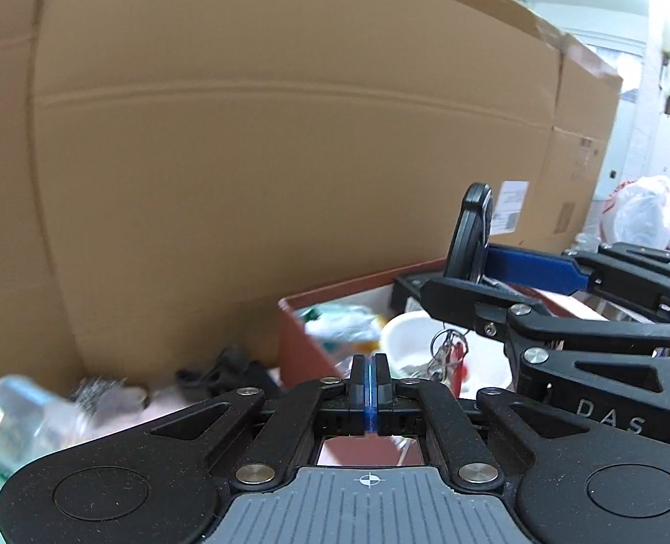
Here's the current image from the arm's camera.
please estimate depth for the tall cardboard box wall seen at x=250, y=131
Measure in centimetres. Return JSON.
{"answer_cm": 31}
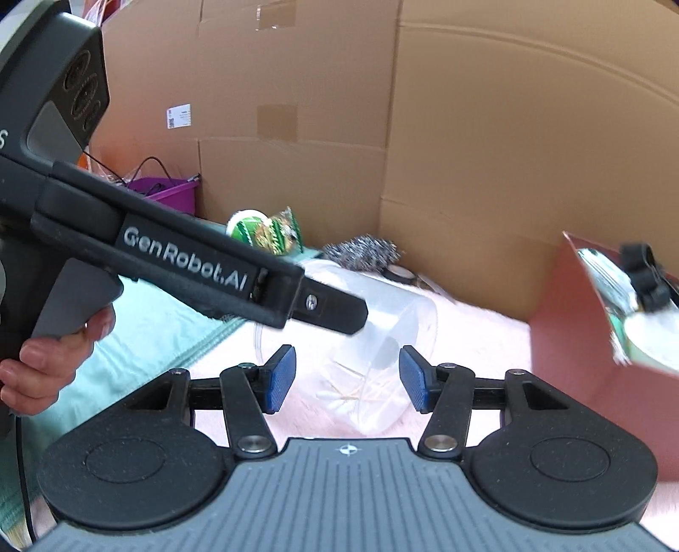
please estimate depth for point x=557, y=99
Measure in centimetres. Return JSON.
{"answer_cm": 26}
